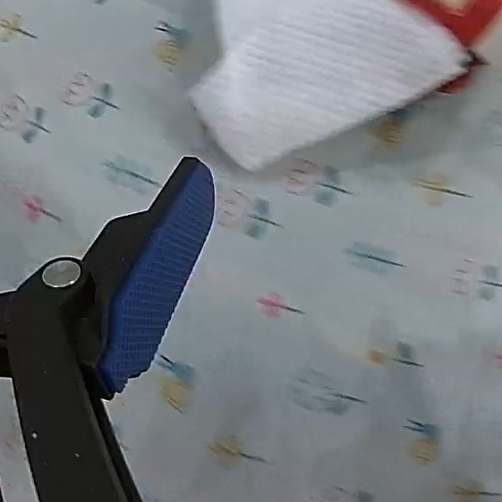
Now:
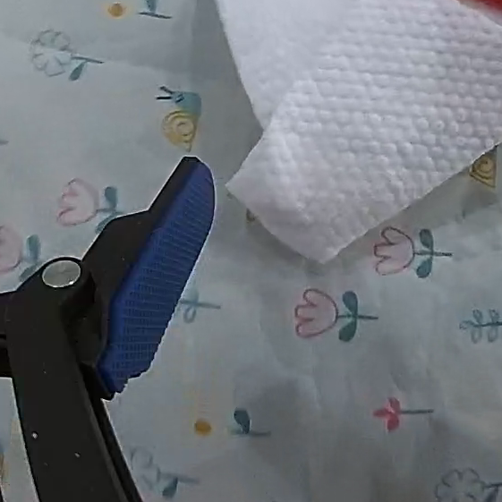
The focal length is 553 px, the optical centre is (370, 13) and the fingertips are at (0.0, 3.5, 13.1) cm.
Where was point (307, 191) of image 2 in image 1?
[245, 109]
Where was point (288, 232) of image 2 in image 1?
[224, 137]
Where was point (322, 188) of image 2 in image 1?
[256, 109]
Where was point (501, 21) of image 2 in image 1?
[413, 15]
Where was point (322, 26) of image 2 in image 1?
out of view
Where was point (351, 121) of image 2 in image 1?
[287, 64]
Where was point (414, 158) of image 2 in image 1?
[326, 101]
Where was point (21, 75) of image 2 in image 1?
out of view
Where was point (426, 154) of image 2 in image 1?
[335, 100]
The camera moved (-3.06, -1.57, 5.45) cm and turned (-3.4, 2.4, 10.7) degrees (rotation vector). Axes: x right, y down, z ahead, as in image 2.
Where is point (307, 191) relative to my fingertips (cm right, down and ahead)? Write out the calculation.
In image 1: (245, 109)
Lens distortion: small
Corrected for the turn = (245, 109) rotated by (3.4, -2.4, -10.7) degrees = (239, 100)
Shift in y = 100 - 191 = -91 px
Pixels from centre = 100 - 13 = 87 px
Depth = (focal length * move down - pixels from centre * move ahead) / shift = (553 * (-1.57) - 87 * 5.45) / (-91) = (-868.21 - 474.15) / (-91) = -1342.36 / (-91) = 14.8 cm
Right of the camera: about -1.7 cm
Down from the camera: about 4.9 cm
Offset = (right, down, depth) - fingertips = (-1.7, 4.9, 14.8) - (0.0, 3.5, 13.1) = (-1.7, 1.4, 1.7) cm
Would closing now pinch that exact spot? no
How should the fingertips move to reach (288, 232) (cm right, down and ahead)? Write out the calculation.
In image 1: (224, 137)
Lens distortion: large, but it has little effect on this depth
Corrected for the turn = (224, 137) rotated by (3.4, -2.4, -10.7) degrees = (224, 131)
Shift in y = 131 - 232 = -101 px
Pixels from centre = 131 - 13 = 118 px
Depth = (focal length * move down - pixels from centre * move ahead) / shift = (553 * (-1.57) - 118 * 5.45) / (-101) = (-868.21 - 643.1) / (-101) = -1511.31 / (-101) = 15.0 cm
Right of the camera: about -2.4 cm
Down from the camera: about 6.3 cm
Offset = (right, down, depth) - fingertips = (-2.4, 6.3, 15.0) - (0.0, 3.5, 13.1) = (-2.4, 2.8, 1.9) cm
Would closing now pinch that exact spot? no
